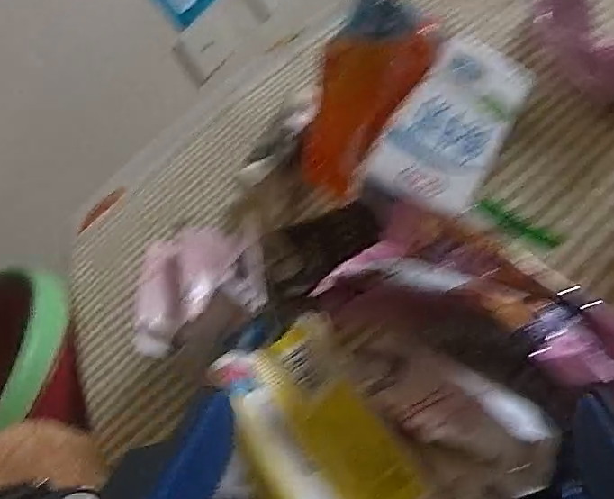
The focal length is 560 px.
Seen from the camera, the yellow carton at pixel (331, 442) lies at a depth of 8.6 in.
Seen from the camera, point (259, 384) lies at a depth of 10.0 in.
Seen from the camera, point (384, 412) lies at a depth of 8.4 in.
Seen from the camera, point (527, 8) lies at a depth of 14.5 in.
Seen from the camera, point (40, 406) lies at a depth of 14.2 in.
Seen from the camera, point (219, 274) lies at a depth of 11.3 in.
